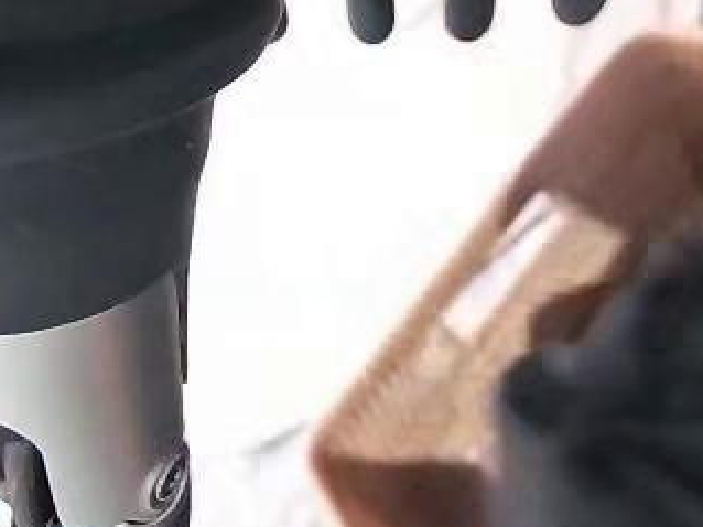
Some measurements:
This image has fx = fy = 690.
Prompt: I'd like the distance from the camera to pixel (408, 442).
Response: I'd estimate 38.1cm.

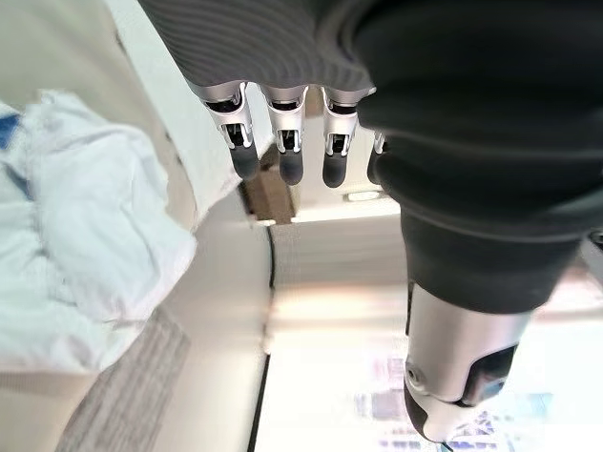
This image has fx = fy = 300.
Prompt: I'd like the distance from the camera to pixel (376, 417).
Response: I'd estimate 197.1cm.

